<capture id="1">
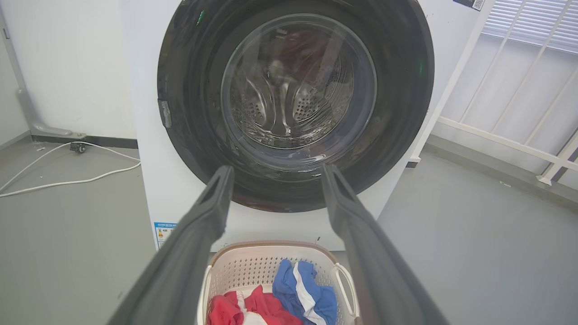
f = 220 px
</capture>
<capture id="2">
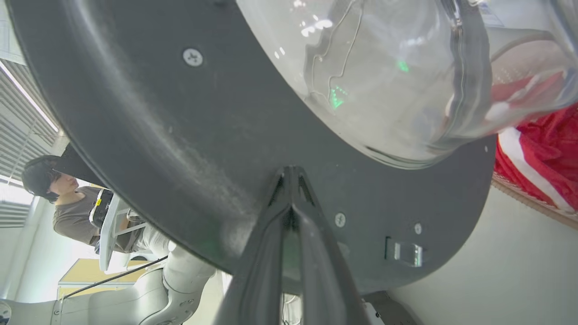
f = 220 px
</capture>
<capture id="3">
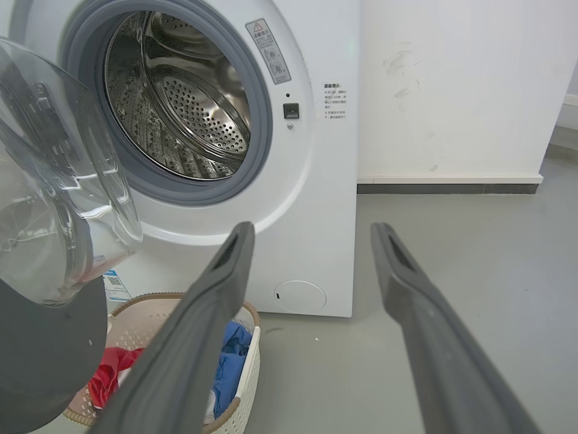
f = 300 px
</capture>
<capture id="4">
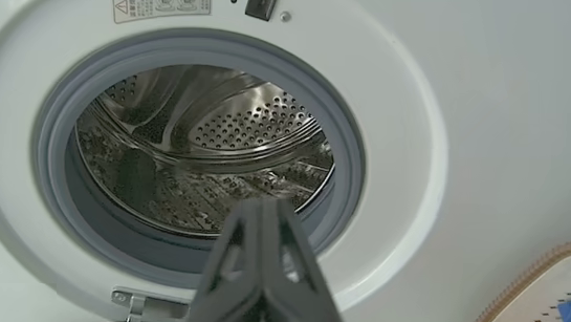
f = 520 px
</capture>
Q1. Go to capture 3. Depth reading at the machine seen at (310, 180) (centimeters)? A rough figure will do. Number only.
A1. 48

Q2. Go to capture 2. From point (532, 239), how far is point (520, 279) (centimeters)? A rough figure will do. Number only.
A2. 8

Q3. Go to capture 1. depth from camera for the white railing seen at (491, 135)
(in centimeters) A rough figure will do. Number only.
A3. 153

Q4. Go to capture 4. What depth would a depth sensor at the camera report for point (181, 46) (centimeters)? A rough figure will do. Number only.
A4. 45

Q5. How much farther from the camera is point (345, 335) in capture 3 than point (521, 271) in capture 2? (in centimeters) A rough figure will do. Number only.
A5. 26

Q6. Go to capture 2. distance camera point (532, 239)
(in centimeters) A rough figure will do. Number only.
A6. 40

